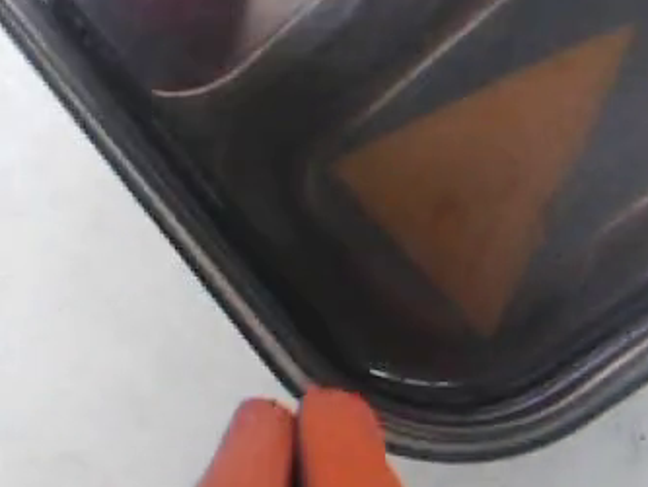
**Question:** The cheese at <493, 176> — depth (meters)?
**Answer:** The camera is 0.232 meters from the cheese at <493, 176>.

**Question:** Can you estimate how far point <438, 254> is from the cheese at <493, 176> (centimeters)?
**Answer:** Looks like 2.3 centimeters.

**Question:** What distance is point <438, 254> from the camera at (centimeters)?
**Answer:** Close to 23.5 centimeters.

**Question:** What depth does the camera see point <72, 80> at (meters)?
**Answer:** About 0.184 meters.

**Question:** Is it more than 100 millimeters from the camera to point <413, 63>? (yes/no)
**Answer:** yes

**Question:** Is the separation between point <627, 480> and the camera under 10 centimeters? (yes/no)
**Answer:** no

